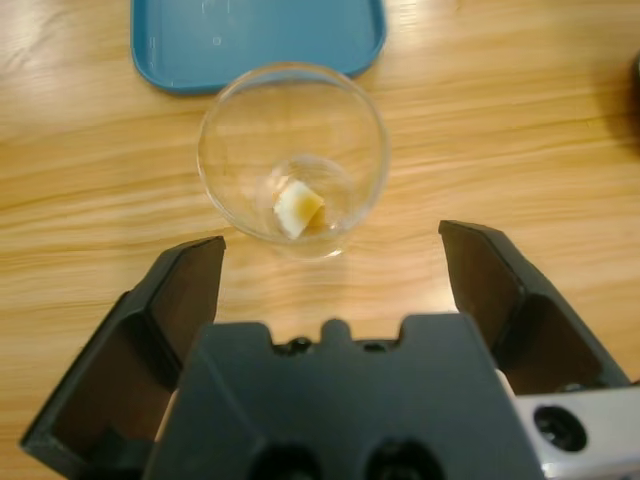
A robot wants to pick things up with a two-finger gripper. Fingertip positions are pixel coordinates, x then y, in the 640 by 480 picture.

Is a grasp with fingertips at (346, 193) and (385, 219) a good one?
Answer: Yes

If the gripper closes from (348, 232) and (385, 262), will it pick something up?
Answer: No

